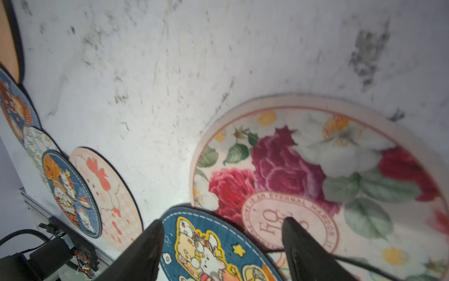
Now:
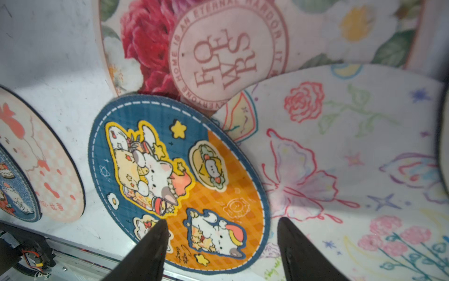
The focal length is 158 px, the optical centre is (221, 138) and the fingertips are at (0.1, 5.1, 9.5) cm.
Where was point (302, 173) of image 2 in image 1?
out of view
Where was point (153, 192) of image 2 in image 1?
[203, 269]
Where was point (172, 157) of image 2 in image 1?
[228, 261]
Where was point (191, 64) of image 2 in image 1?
[259, 217]
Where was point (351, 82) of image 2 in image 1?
out of view
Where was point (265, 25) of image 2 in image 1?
[322, 225]
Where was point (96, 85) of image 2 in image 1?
[178, 190]
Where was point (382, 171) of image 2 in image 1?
out of view
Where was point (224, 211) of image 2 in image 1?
out of view
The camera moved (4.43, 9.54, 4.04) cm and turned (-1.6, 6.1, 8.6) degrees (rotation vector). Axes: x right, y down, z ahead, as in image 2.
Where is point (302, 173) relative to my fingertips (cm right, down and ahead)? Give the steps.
In image 1: out of view, so can't triangulate
Depth by eye: about 10.1 cm
Right of the camera = (x - centre x) * depth / focal length = (302 - 221) * 10.1 / 158 = 5.2 cm
Down from the camera = (y - centre y) * depth / focal length = (173 - 138) * 10.1 / 158 = 2.2 cm
From the fingertips = (right, down, depth) - fingertips = (5.2, 2.2, 10.1) - (0.1, 5.1, 9.5) = (5.1, -2.9, 0.6) cm
Between the fingers? no
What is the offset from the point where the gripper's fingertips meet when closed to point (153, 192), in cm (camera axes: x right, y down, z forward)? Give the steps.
In image 1: (203, 269)
Lens distortion: small, but non-square pixels can throw off triangulation
Depth by eye: about 14.5 cm
Right of the camera: about -6.3 cm
Down from the camera: about 4.6 cm
From the fingertips = (right, down, depth) - fingertips = (-6.3, 4.6, 14.5) - (0.1, 5.1, 9.5) = (-6.4, -0.5, 5.0) cm
Between the fingers? no
